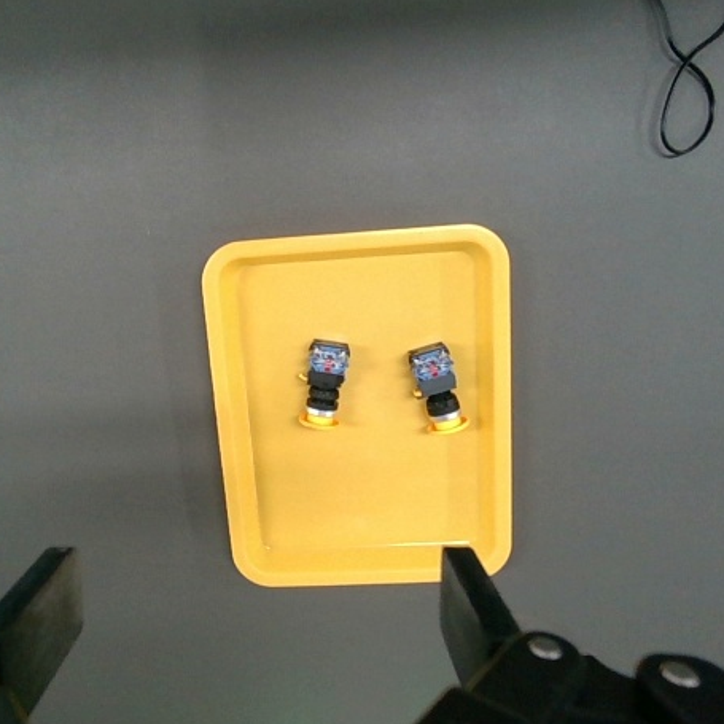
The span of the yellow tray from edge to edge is 26 centimeters.
